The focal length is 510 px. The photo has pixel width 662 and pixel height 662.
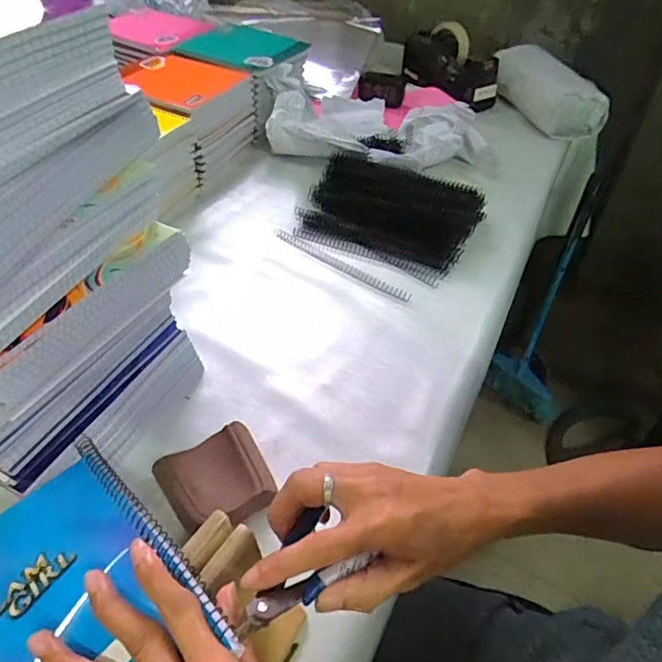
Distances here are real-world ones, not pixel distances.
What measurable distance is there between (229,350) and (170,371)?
84 millimetres

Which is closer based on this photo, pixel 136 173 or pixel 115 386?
pixel 136 173

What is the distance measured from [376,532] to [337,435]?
214 mm

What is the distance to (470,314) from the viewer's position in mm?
617

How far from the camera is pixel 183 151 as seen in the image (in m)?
0.740

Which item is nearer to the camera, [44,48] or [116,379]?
[44,48]

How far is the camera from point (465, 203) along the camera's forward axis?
0.713 meters

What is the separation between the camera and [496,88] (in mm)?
992

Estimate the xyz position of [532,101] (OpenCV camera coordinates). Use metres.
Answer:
(0.399, -0.454, 1.011)

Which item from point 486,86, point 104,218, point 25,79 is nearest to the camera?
point 25,79

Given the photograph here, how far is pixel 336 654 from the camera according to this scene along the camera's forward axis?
377 millimetres

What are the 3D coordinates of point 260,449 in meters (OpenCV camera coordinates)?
(-0.068, 0.115, 0.491)

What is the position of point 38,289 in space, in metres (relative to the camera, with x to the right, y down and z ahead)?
(-0.198, -0.028, 0.347)

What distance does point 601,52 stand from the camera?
1079 millimetres

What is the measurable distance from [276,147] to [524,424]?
1.128 meters

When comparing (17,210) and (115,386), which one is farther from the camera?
(115,386)

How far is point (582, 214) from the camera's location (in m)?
1.263

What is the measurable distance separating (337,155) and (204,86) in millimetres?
289

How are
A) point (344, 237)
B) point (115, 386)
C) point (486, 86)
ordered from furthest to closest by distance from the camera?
point (486, 86)
point (344, 237)
point (115, 386)

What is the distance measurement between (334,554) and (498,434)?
4.455 feet

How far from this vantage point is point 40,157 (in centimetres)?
29.9

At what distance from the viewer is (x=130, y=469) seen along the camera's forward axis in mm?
459

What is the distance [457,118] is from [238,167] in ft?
1.250
